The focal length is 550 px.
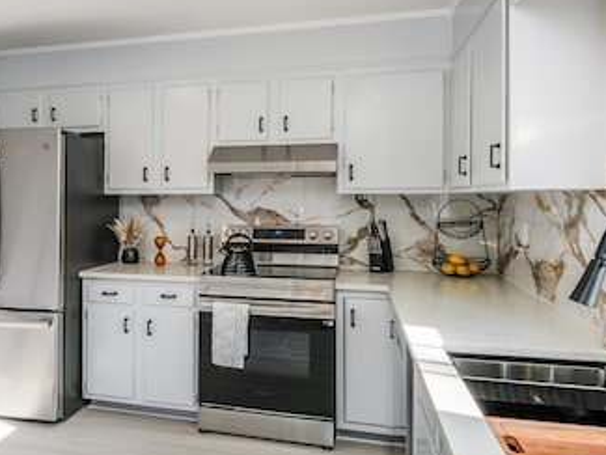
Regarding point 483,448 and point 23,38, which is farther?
point 23,38

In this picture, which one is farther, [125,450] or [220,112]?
[220,112]

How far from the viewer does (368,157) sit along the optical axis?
3405 millimetres

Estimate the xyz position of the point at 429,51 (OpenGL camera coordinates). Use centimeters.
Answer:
(70, 102, -336)

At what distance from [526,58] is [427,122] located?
4.10ft

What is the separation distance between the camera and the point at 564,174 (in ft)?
6.91

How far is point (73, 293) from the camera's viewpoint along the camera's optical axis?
3.19 metres

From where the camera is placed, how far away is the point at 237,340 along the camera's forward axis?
2993 millimetres

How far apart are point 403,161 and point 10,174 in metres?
2.35

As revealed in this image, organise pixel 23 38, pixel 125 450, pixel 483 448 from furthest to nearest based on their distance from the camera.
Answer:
pixel 23 38 > pixel 125 450 > pixel 483 448

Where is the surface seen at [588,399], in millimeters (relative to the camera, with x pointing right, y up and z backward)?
(733, -456, -1618)

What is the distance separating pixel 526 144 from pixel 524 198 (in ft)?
3.31

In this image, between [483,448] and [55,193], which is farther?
[55,193]

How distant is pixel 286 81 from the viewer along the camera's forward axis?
3430 mm

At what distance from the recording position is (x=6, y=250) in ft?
10.00

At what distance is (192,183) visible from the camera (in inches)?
138

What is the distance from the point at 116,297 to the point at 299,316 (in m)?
1.14

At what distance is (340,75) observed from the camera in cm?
341

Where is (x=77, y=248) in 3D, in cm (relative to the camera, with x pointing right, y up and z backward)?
(-141, -14, -322)

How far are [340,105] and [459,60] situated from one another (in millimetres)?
688

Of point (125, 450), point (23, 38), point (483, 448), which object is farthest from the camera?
point (23, 38)

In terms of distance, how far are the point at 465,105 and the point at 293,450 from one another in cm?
198

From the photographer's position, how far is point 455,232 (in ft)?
12.1
